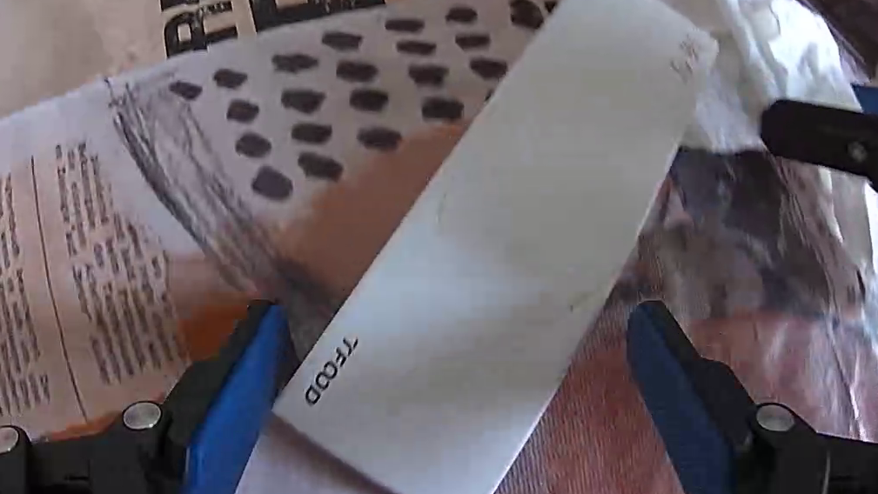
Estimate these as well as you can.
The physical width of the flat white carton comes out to 1.8 inches.
